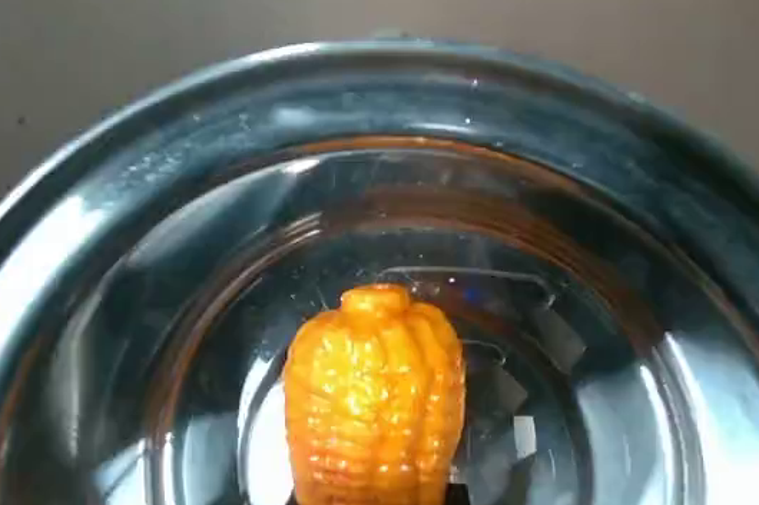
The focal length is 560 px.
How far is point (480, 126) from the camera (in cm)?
14.6
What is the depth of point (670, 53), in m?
0.242
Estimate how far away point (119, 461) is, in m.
0.187
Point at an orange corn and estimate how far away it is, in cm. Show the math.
Location: (375, 427)
Opposite edges: (291, 469), (450, 469)
Size in pixels = 450 − 291 = 159 px
Actual size ≈ 3.7 cm
Distance = focal length × actual size / size in pixels = 560 × 3.7 / 159 = 13.0 cm
